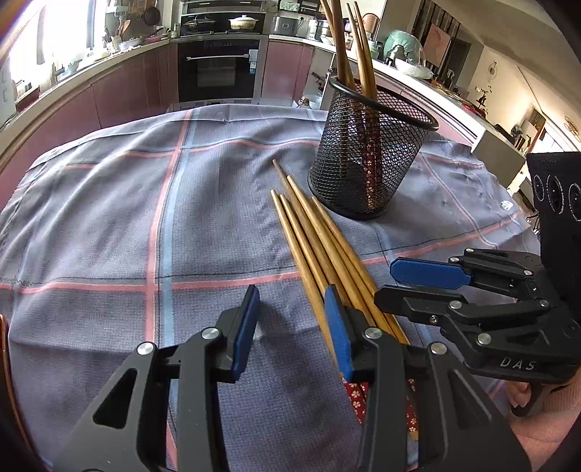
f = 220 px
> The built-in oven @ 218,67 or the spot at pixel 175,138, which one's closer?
spot at pixel 175,138
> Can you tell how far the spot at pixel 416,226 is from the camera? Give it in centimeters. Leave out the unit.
18.8
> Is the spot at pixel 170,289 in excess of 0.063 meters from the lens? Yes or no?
Yes.
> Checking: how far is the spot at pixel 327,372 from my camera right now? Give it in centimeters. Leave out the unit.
10.4
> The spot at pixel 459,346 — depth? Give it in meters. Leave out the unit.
0.069
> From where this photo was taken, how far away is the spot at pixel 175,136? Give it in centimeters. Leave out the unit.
21.1
